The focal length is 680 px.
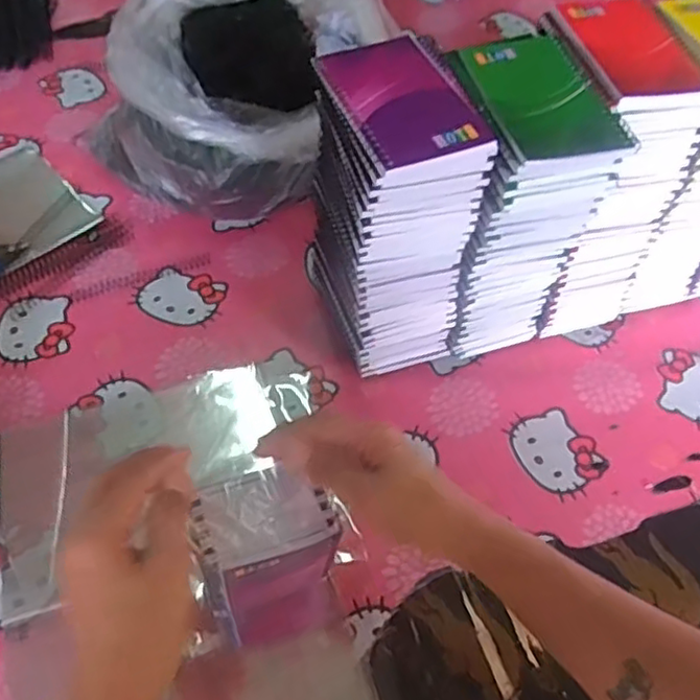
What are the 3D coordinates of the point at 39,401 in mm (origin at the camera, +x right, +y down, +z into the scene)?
(-292, 49, 640)

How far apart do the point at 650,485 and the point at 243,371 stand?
389 millimetres

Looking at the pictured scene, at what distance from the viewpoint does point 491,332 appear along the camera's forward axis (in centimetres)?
66.1

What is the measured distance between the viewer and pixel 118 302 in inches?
28.14

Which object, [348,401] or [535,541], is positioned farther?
[348,401]

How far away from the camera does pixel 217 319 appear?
0.705m

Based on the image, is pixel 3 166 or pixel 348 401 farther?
pixel 3 166

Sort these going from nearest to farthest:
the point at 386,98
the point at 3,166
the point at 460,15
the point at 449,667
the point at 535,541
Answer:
the point at 535,541, the point at 386,98, the point at 449,667, the point at 3,166, the point at 460,15

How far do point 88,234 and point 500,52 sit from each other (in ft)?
1.603

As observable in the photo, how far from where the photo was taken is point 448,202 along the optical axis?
487mm

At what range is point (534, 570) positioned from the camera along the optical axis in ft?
1.317

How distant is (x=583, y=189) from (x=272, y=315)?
1.120ft

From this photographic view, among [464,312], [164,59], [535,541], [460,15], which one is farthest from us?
[460,15]

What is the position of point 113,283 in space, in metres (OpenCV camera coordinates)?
(-0.252, -0.071, 0.726)

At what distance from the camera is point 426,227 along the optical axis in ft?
1.653

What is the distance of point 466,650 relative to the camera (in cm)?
53.4

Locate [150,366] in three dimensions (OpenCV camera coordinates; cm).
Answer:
(-19.6, 1.6, 67.0)

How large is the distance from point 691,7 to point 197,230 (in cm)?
52.3

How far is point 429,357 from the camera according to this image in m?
0.672

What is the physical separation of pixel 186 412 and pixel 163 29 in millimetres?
390

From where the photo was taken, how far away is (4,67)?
3.037ft

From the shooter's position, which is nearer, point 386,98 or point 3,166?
point 386,98

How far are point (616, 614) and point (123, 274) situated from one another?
57.4cm
